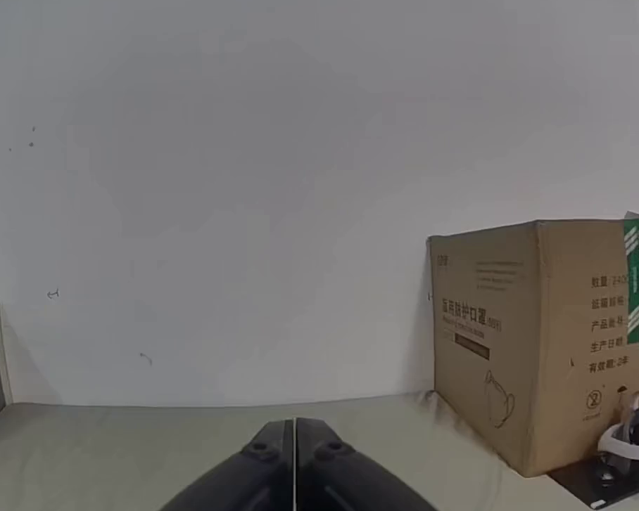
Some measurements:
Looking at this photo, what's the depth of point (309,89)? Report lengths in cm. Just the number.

124.3

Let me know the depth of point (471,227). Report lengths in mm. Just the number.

1268

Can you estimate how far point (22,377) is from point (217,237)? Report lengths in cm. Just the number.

90.8

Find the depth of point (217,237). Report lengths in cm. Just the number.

120.9

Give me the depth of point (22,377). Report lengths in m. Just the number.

1.136

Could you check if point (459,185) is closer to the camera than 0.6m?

no

